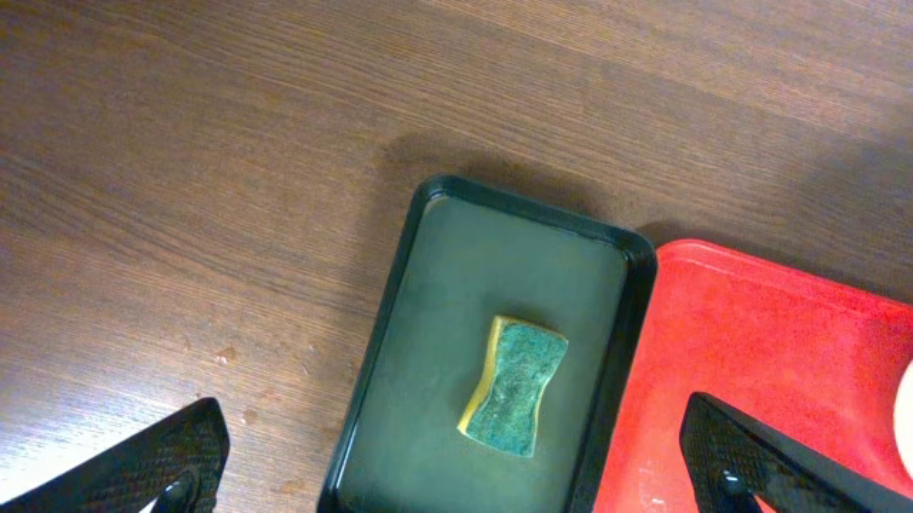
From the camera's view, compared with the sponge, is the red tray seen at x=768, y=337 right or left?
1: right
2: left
1
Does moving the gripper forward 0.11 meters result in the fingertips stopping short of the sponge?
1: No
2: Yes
2
